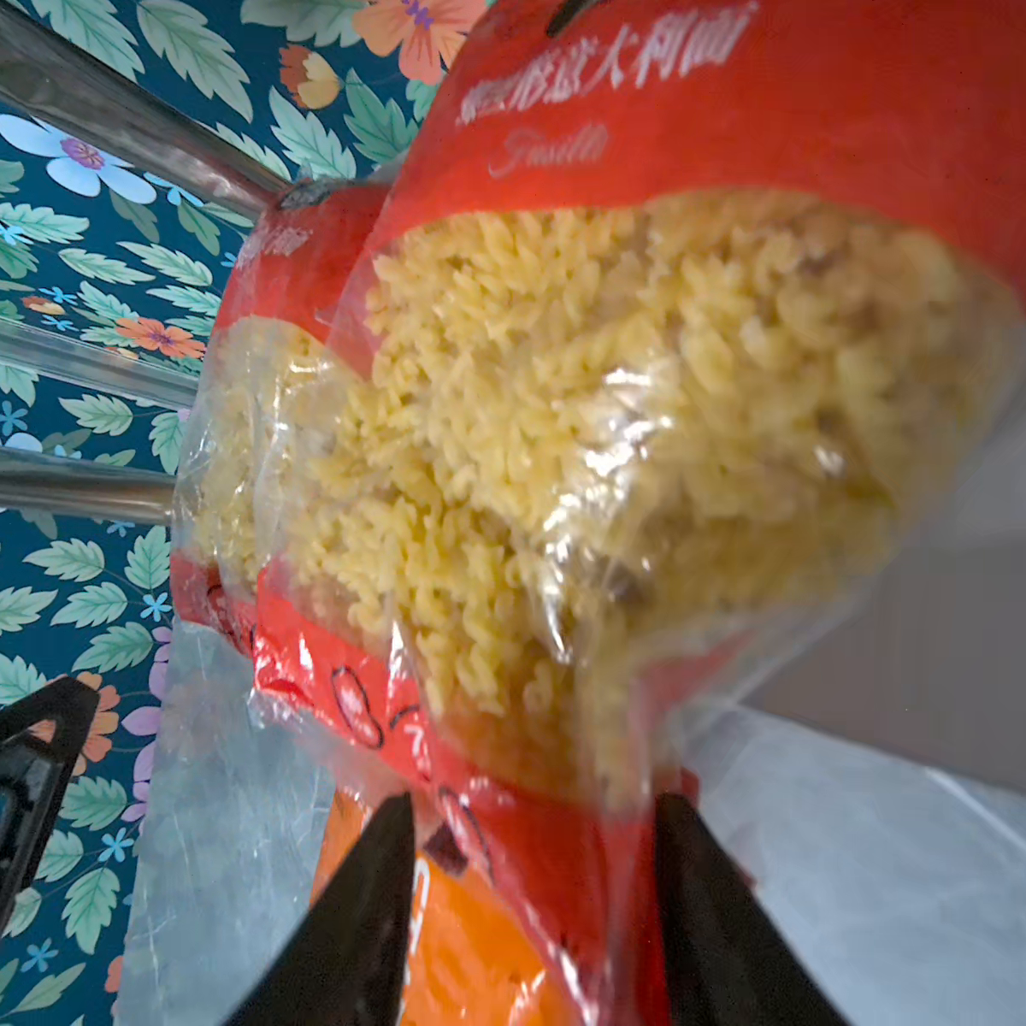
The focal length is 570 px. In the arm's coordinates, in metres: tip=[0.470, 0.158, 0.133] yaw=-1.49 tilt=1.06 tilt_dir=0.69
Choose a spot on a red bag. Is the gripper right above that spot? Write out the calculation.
Red bag: at (646, 445)
Going straight down, the gripper lands at: (807, 778)
Gap right in the picture ≈ 0.028 m, after correcting for the viewing angle (in raw pixels, the point is left of the landing spot)
Gap up in the picture ≈ 0.056 m
Picture right, in the arm's axes = (cos(yaw), sin(yaw)) = (cos(-1.49), sin(-1.49)) = (0.081, -0.997)
Picture up, in the arm's axes = (-sin(yaw), cos(yaw)) = (0.997, 0.081)
Move = gap right × picture right + gap up × picture up = 0.028 × (0.081, -0.997) + 0.056 × (0.997, 0.081) = (0.058, -0.023) m
New position = tip + move = (0.470, 0.158) + (0.058, -0.023) = (0.528, 0.135) m
Length of the move = √(0.058² + (-0.023)²) = 0.062 m
Lined up (within 0.02 m)? 0.062 ≥ 0.02, so no
